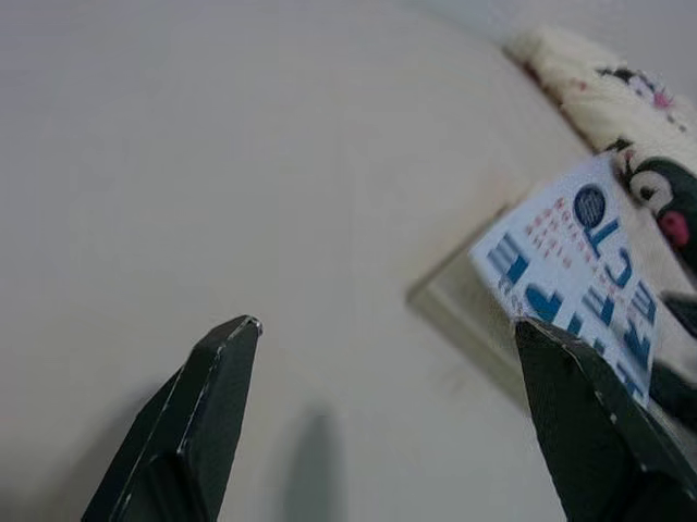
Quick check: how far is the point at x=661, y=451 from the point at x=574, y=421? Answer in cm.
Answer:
1.6 cm
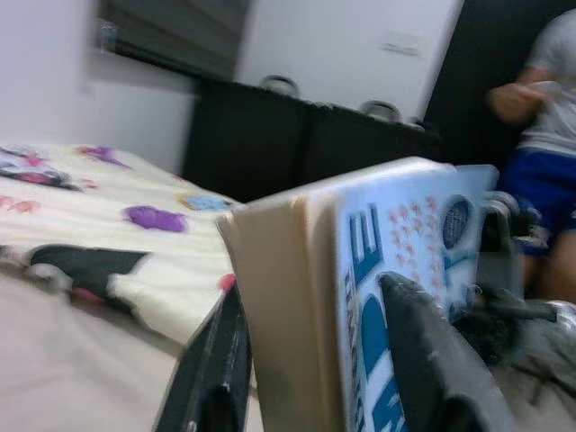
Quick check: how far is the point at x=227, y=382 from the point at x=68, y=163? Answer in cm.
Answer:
96.5 cm
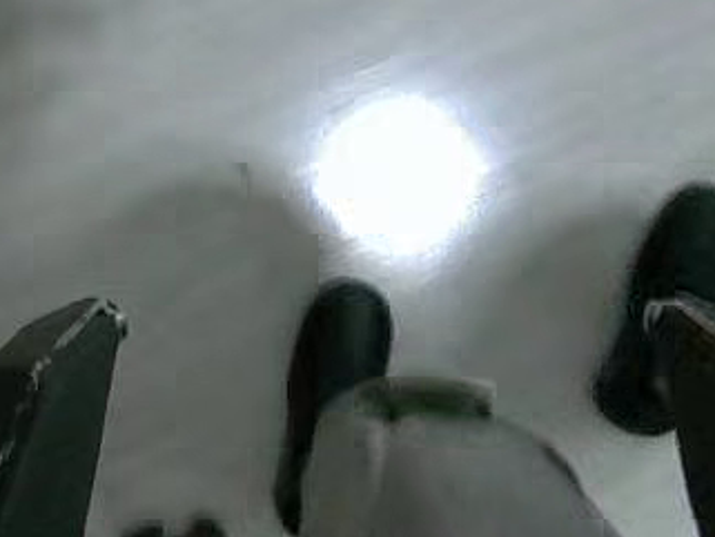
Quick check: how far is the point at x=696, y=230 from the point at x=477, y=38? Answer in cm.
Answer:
20.0 cm
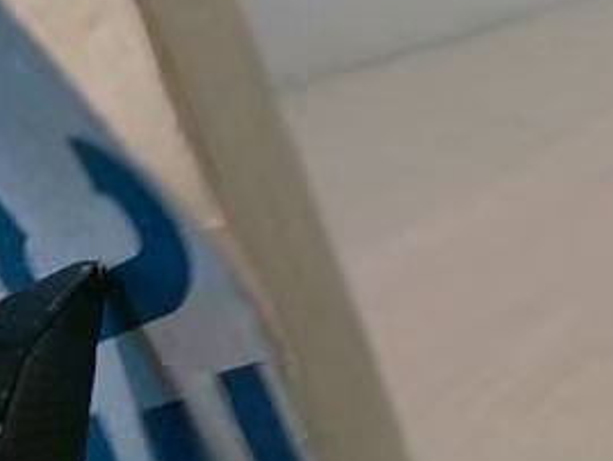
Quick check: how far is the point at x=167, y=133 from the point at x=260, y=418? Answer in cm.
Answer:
3.4 cm
